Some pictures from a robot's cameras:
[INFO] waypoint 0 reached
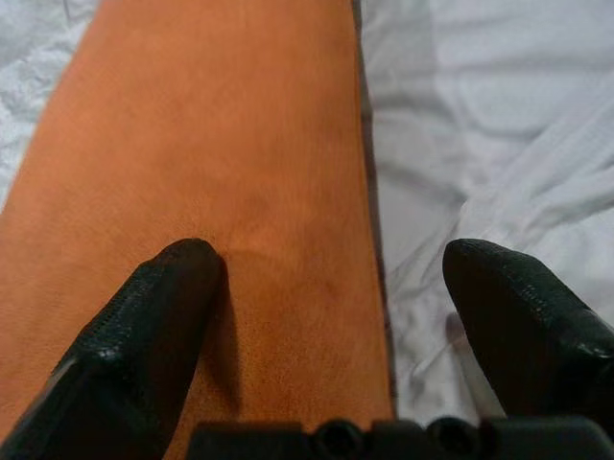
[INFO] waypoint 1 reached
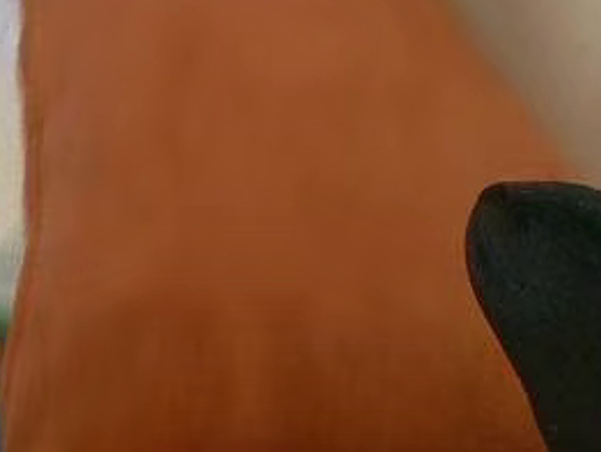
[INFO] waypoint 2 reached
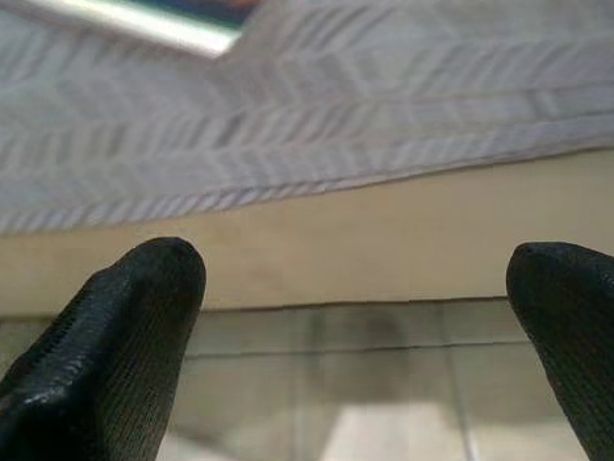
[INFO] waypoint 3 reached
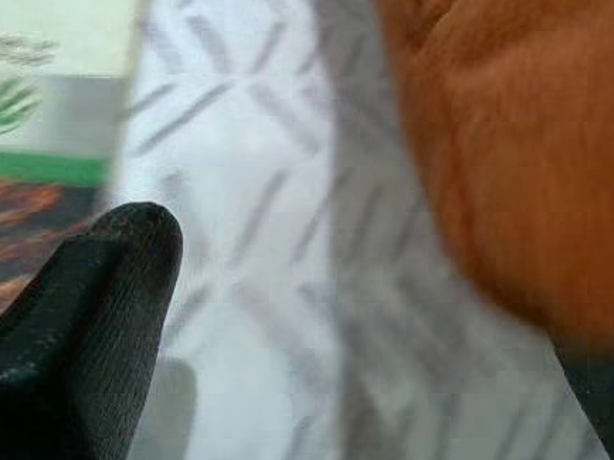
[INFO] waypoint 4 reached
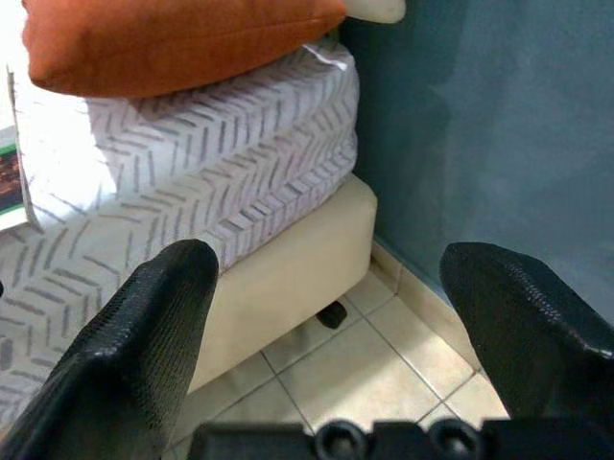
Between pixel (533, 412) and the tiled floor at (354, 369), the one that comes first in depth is pixel (533, 412).
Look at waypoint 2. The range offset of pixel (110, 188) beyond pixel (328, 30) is 8.9 cm.
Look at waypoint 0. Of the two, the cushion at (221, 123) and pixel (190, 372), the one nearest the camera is pixel (190, 372).
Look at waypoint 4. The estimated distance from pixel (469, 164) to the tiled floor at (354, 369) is 39.4 cm.
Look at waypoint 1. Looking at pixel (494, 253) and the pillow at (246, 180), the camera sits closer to pixel (494, 253).
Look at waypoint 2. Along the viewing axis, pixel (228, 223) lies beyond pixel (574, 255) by 37.6 cm.
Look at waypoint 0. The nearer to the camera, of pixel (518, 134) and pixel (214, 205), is pixel (214, 205).
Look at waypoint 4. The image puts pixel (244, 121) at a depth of 35.2 cm.
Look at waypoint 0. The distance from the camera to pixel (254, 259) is 10.7 cm.
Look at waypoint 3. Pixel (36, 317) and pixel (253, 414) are 8.3 cm apart.
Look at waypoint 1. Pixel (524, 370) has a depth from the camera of 10.2 cm.
